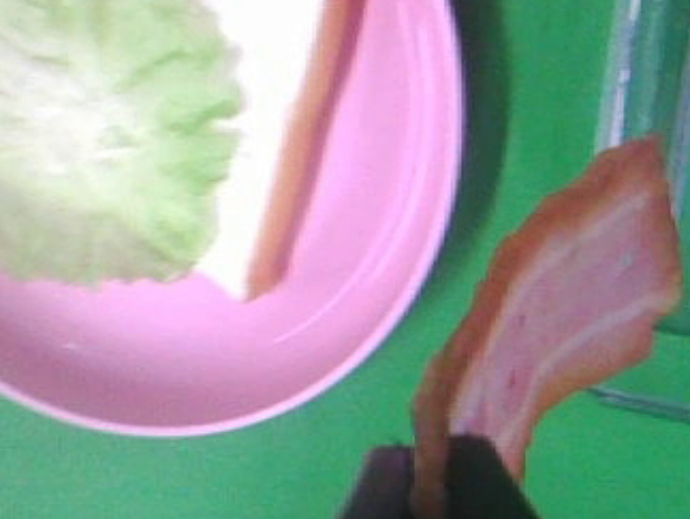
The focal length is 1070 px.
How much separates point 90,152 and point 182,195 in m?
0.030

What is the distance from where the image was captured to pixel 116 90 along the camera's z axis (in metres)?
0.300

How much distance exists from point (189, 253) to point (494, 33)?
0.346 feet

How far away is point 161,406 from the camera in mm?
324

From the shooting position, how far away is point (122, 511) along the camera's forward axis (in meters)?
0.367

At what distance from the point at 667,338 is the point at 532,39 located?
9.1 cm

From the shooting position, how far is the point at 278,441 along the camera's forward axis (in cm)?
34.1

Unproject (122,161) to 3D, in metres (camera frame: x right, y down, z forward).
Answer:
(-0.062, -0.028, 0.306)

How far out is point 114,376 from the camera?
1.101ft

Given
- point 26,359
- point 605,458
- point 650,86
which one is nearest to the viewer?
point 650,86

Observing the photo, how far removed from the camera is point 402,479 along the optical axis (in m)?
0.106

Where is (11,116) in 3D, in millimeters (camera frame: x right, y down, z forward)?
(-96, -41, 315)

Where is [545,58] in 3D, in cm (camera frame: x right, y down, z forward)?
(5.4, -5.4, 28.5)

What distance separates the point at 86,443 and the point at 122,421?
50 mm

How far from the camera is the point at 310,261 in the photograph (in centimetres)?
31.6

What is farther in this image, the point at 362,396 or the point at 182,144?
the point at 362,396

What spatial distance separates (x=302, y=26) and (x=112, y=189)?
74mm

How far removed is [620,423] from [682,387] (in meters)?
0.021

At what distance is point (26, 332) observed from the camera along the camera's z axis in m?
0.344

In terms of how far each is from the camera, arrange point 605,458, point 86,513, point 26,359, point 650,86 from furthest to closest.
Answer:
point 86,513 > point 26,359 > point 605,458 > point 650,86

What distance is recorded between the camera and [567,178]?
29.0cm

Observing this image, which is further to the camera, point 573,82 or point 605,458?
point 605,458

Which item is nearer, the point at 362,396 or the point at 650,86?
the point at 650,86
